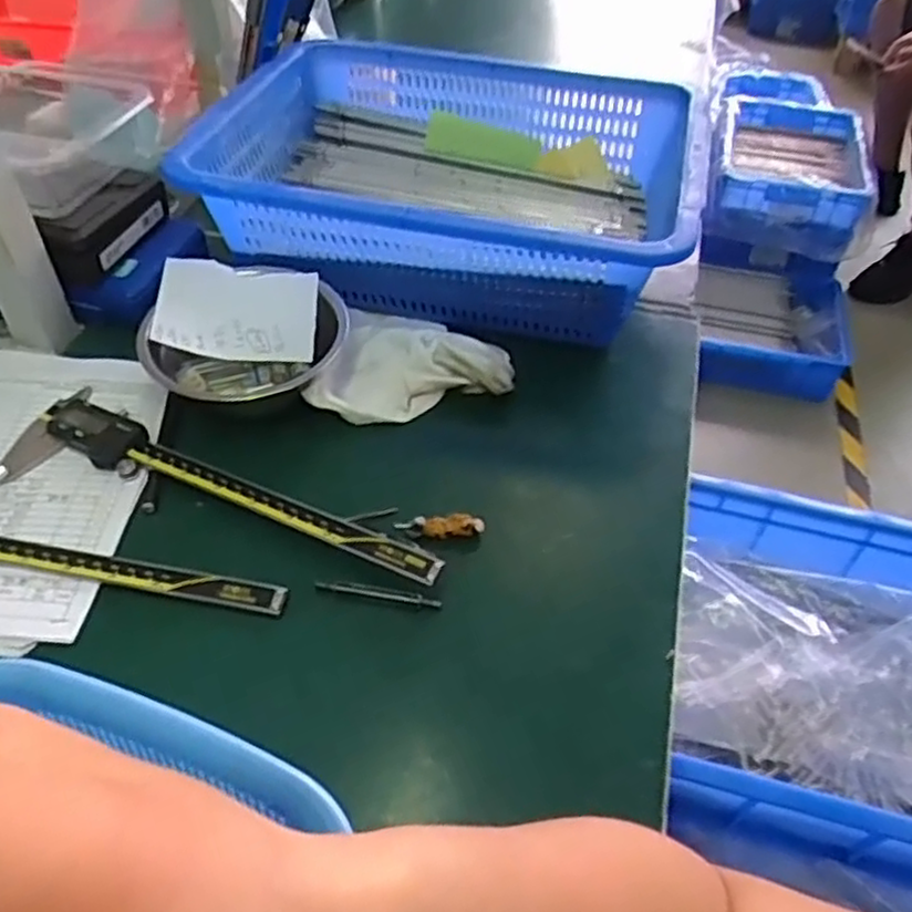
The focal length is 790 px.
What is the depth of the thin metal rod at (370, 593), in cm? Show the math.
Edge pixels: (316, 583), (442, 604)
Physical size ≈ 6.9 cm
Size in pixels = √((442 - 316)² + (604 - 583)²) = 128 px
Depth = focal length × physical size / size in pixels = 790 × 6.9 / 128 = 42.6 cm
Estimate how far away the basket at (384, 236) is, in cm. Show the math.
Edge pixels: (164, 159), (698, 237)
Physical size ≈ 41.0 cm
Size in pixels = √((698 - 164)² + (237 - 159)²) = 540 px
Depth = focal length × physical size / size in pixels = 790 × 41.0 / 540 = 60.0 cm
